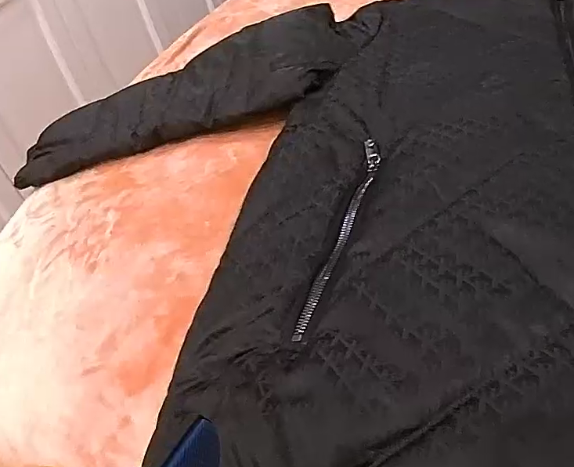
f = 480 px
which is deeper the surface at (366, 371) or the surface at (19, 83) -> The surface at (19, 83)
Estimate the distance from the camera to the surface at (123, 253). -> Approximately 39.7 cm
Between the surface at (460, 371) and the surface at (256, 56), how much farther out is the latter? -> Approximately 31.6 cm
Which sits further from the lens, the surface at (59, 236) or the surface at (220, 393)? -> The surface at (59, 236)
